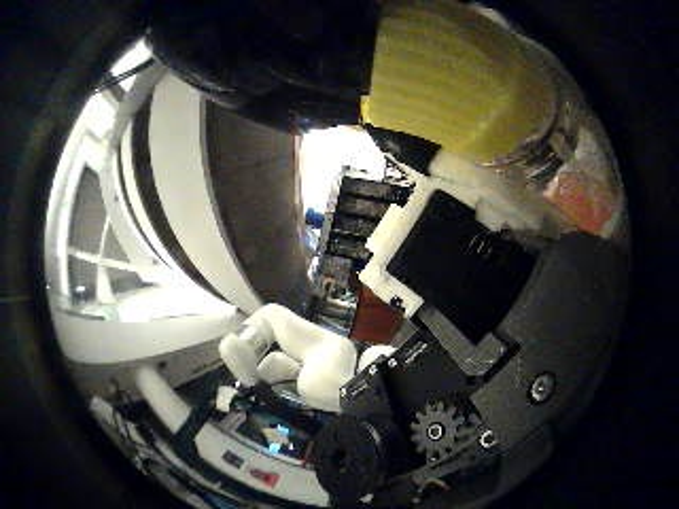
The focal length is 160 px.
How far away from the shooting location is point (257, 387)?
230mm

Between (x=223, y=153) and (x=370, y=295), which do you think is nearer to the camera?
(x=223, y=153)

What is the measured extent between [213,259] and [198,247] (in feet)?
0.976

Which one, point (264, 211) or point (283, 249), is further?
point (283, 249)

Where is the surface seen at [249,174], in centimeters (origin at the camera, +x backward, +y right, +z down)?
(-175.1, -110.8, -95.5)

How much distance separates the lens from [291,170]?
8.435 ft

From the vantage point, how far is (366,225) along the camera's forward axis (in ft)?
12.149

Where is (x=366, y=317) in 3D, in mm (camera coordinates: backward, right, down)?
(-2515, 469, 1092)

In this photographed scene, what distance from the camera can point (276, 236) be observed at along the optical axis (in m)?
2.765

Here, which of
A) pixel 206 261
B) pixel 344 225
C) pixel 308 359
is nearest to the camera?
pixel 308 359

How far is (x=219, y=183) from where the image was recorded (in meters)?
1.379

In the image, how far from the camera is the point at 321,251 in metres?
3.697

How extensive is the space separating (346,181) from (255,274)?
2.854 m

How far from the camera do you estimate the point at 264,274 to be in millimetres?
2635

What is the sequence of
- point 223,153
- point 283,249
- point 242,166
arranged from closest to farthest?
1. point 223,153
2. point 242,166
3. point 283,249

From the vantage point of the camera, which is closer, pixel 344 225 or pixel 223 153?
pixel 223 153

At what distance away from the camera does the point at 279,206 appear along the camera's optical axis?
102.09 inches

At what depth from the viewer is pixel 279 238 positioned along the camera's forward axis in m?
2.831

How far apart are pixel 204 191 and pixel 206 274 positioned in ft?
6.551

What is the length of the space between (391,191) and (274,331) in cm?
381.6

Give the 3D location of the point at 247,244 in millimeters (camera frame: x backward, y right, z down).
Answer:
(-2106, -1282, -83)

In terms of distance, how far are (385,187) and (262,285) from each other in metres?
3.310

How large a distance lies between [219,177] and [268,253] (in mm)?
1531
